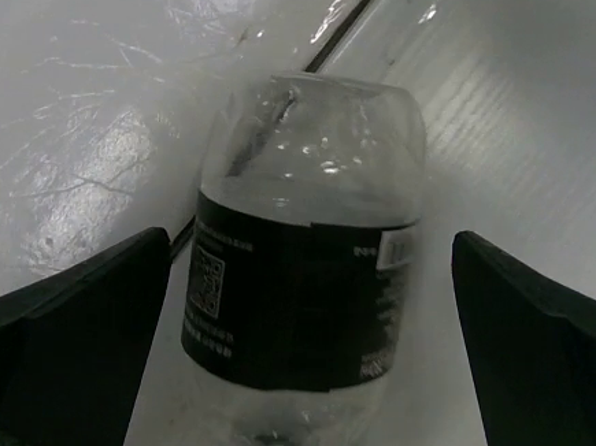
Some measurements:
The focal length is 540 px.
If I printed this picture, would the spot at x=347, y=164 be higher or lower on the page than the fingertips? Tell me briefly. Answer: In the picture, the spot at x=347, y=164 appears higher than the fingertips.
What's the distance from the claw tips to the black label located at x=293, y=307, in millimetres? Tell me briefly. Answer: Measured at the fingertips, my distance to the black label located at x=293, y=307 is 24 millimetres.
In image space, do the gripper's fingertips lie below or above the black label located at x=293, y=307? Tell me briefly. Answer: In the photo, the gripper's fingertips are above the black label located at x=293, y=307.
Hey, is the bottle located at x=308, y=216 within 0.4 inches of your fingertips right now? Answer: Nope
